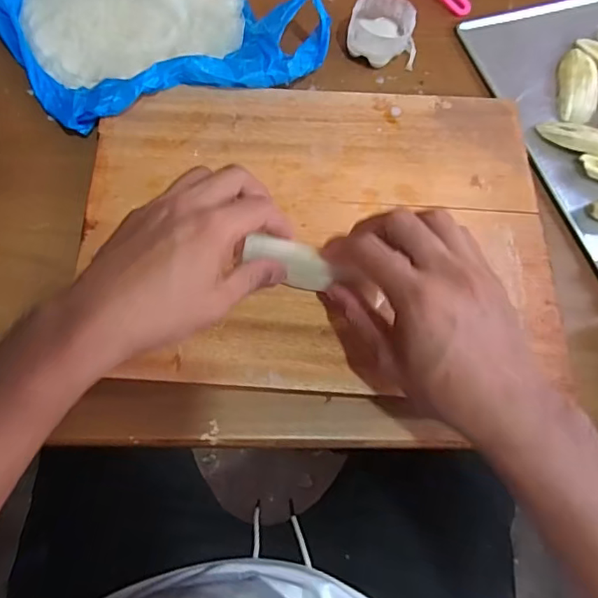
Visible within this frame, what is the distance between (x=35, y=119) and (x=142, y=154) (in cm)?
11.3

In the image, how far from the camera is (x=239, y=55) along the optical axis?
1.452 ft

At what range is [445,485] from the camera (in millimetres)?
556

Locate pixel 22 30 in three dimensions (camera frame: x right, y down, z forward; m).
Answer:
(-0.259, -0.251, 0.442)

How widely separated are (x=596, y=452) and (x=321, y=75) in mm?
359

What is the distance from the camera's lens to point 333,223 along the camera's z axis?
423 mm

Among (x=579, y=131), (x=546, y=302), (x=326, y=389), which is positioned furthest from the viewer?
(x=579, y=131)

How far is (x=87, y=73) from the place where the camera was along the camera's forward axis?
441mm

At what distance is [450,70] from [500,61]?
0.163 ft

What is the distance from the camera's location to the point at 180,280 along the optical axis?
11.83 inches

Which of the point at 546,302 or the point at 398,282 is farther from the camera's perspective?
the point at 546,302

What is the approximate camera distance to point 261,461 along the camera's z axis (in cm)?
111.0

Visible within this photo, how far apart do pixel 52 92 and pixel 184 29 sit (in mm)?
138

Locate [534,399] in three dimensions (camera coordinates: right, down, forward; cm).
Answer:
(12.3, 5.0, 32.1)

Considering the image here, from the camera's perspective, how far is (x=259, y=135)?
1.426 feet

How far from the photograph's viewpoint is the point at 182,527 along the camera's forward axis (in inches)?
21.62

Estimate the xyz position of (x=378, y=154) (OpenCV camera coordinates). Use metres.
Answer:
(0.065, -0.120, 0.445)

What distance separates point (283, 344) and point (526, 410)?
0.15 m

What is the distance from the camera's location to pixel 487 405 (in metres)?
0.31

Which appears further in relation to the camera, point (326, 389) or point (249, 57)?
point (249, 57)

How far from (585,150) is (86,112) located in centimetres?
42.4

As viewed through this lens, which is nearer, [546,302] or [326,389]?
[326,389]

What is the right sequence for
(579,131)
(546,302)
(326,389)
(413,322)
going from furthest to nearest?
(579,131)
(546,302)
(326,389)
(413,322)
